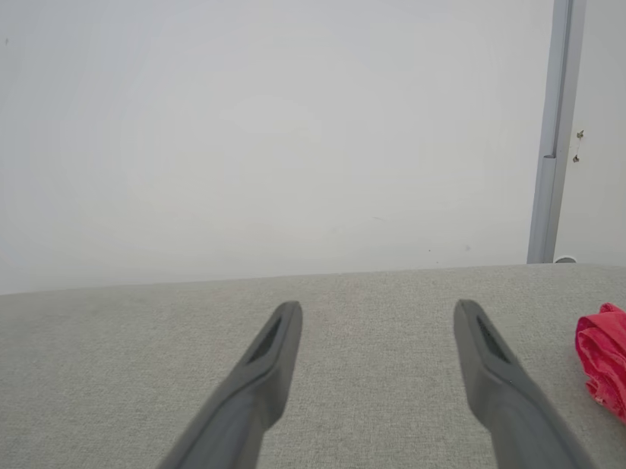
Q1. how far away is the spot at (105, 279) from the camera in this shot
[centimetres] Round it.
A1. approx. 77 cm

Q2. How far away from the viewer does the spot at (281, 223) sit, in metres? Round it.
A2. approx. 0.67 m

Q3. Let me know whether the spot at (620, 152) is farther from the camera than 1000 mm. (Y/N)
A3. N

